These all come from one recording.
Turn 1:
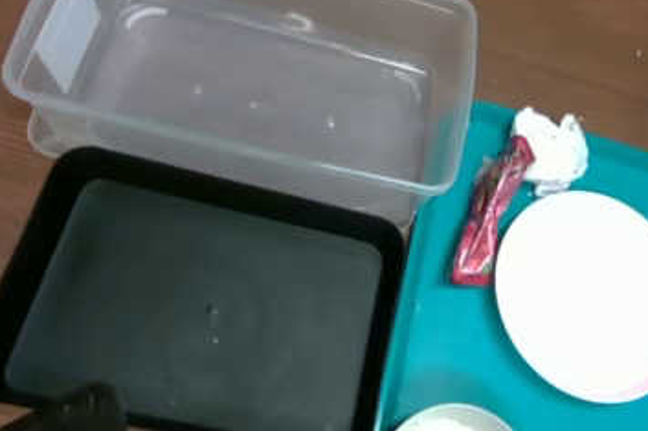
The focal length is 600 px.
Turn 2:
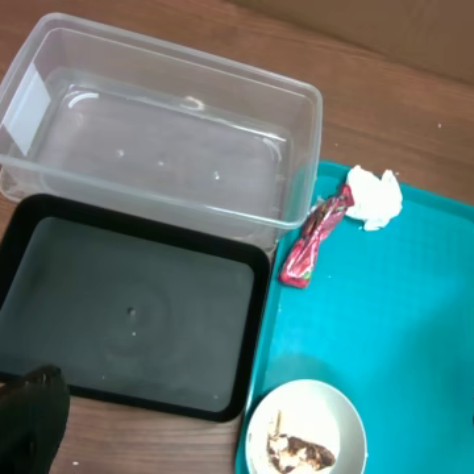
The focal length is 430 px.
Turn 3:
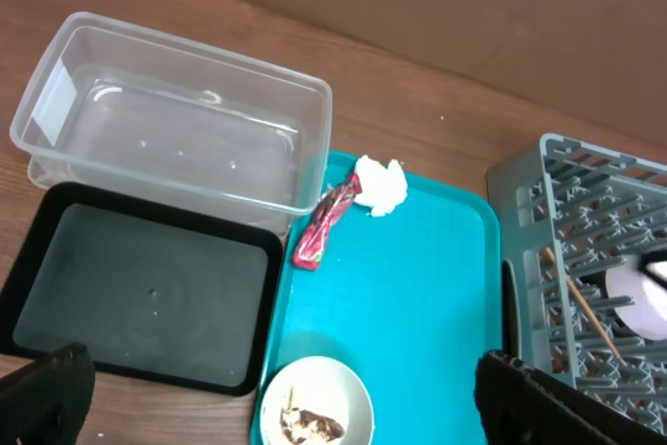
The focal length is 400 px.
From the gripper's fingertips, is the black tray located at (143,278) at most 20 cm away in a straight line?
No.
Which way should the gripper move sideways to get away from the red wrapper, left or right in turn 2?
Left.
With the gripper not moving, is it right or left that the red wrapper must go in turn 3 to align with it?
Left.
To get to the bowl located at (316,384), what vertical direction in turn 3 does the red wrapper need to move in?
Down.
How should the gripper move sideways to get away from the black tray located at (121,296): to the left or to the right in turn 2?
Right.
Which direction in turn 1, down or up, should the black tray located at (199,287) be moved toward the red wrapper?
Up.
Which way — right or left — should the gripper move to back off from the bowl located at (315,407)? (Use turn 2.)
Left.
